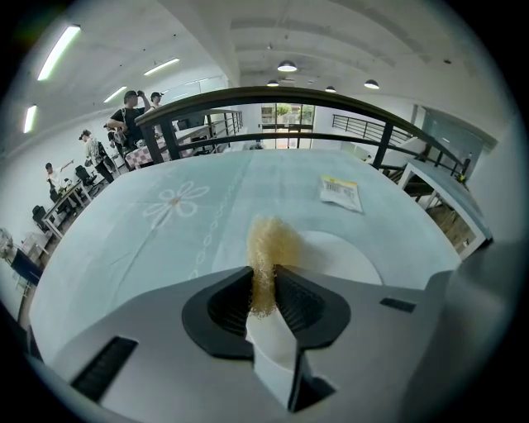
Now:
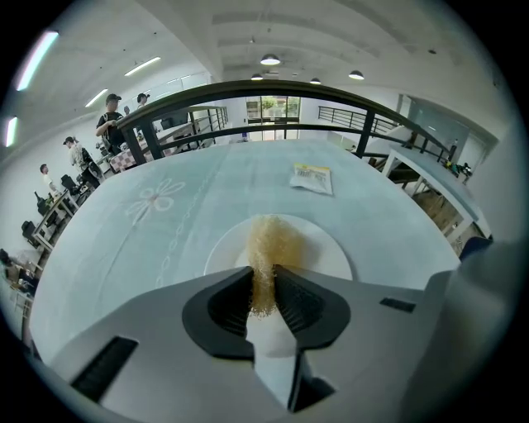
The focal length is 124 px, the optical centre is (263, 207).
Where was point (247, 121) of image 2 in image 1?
[261, 126]
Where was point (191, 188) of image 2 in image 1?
[216, 195]
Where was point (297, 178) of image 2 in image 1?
[327, 193]
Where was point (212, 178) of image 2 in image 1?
[238, 185]
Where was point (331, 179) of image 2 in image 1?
[358, 195]
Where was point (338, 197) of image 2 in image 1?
[367, 214]
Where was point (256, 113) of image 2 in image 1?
[270, 119]
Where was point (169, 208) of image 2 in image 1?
[193, 214]
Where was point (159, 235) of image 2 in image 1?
[183, 243]
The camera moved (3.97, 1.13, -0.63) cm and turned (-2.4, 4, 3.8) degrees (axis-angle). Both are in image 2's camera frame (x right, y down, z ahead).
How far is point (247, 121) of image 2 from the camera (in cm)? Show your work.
Match in image 1: (261, 126)
Lens distortion: too large to triangulate
Estimated depth ≈ 470.8 cm
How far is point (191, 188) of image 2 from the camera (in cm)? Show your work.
Match in image 1: (216, 195)
Lens distortion: too large to triangulate
Estimated depth ≈ 24.8 cm
